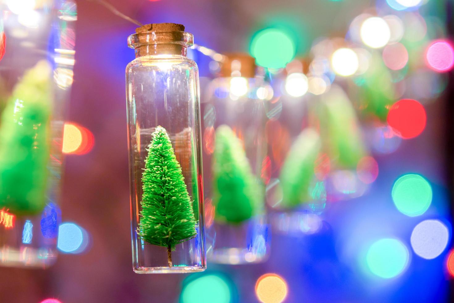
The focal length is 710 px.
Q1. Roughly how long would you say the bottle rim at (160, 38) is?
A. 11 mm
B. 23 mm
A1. B.

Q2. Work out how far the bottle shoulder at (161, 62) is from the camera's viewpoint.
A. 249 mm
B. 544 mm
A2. A.

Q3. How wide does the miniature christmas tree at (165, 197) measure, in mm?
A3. 16 mm

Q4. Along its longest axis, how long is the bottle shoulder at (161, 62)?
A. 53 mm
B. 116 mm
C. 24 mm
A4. C.

